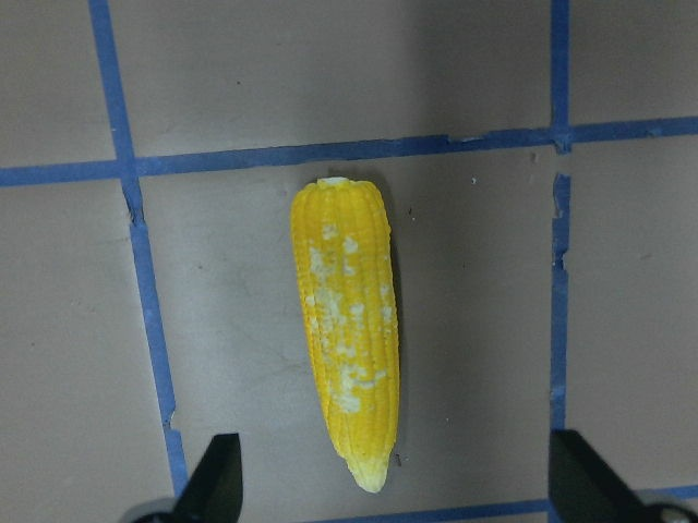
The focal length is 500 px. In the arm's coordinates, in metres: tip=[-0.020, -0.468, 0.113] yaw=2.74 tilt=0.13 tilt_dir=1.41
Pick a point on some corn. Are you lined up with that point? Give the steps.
Corn: at (344, 328)
Where the gripper would land: (371, 336)
Error right in the picture ≈ -0.014 m
Error up in the picture ≈ 0.005 m
Picture right, in the arm's axes = (cos(yaw), sin(yaw)) = (cos(2.74), sin(2.74)) = (-0.920, 0.391)
Picture up, in the arm's axes = (-sin(yaw), cos(yaw)) = (-0.391, -0.920)
Move = error right × picture right + error up × picture up = -0.014 × (-0.920, 0.391) + 0.005 × (-0.391, -0.920) = (0.011, -0.010) m
Target = tip + move = (-0.020, -0.468) + (0.011, -0.010) = (-0.009, -0.478) m
Length of the move = √(0.011² + (-0.010)²) = 0.015 m
Lined up (within 0.02 m)? 0.015 < 0.02, so yes
